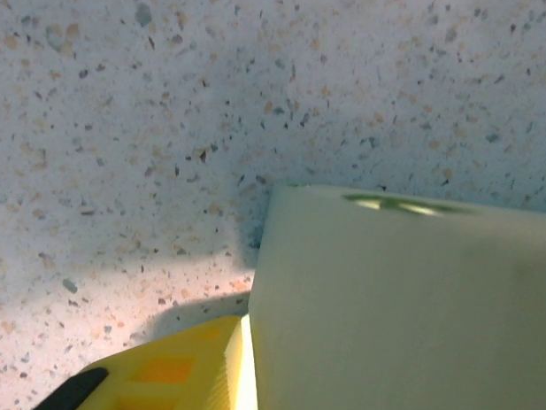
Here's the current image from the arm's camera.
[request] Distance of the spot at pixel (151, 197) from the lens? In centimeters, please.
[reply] 10.6cm
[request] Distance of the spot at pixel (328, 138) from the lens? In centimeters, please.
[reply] 10.5cm
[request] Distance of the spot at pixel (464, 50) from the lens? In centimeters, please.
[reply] 10.0cm
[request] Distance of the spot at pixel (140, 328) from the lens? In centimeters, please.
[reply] 12.0cm
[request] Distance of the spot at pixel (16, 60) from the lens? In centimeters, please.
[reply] 9.0cm
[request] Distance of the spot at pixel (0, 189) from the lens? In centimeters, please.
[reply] 10.0cm
